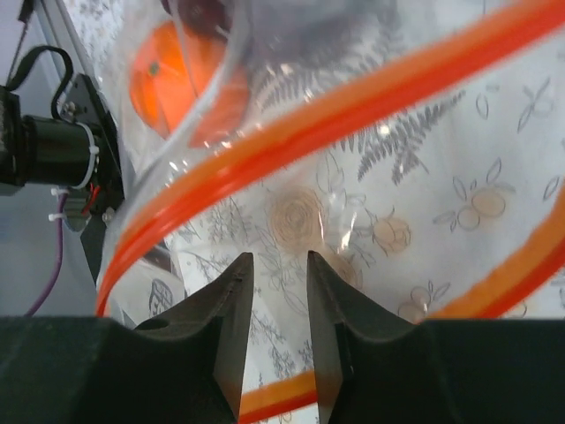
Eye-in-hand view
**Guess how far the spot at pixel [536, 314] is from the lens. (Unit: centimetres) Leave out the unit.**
13.4

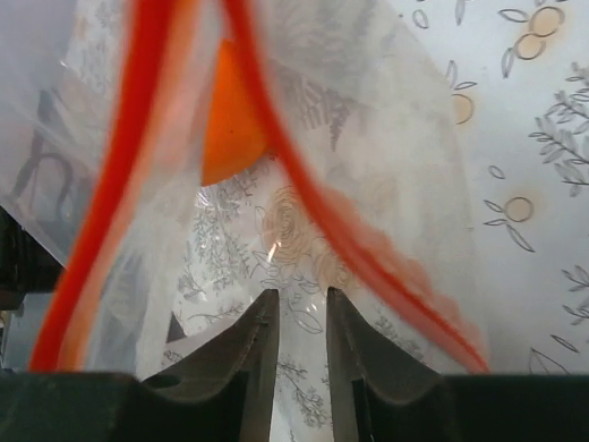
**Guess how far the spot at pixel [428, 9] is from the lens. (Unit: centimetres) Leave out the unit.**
17.1

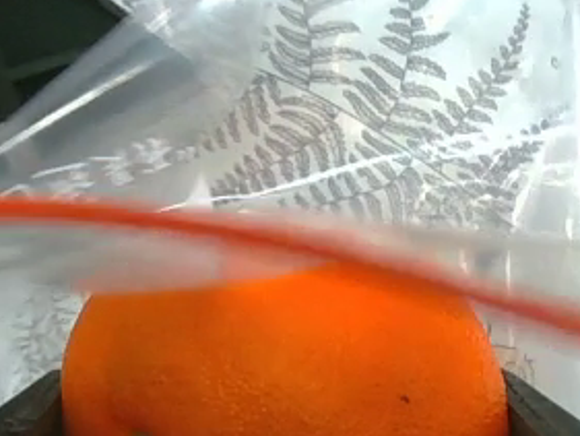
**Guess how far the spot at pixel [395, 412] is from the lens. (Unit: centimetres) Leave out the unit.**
10.9

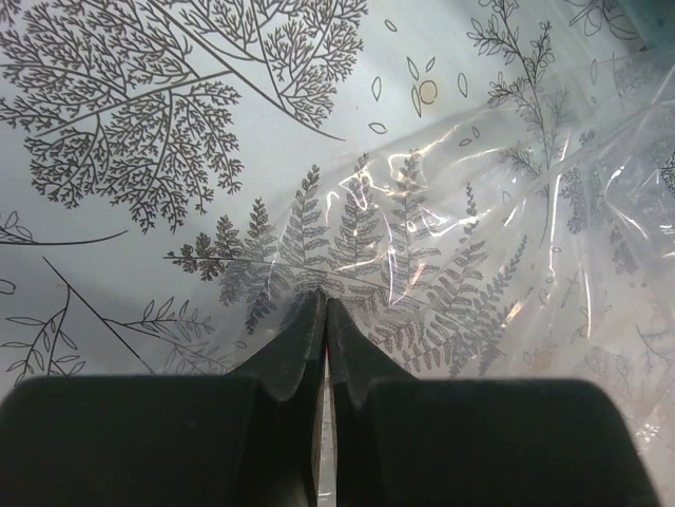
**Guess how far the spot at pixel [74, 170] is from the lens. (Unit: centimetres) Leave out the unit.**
10.9

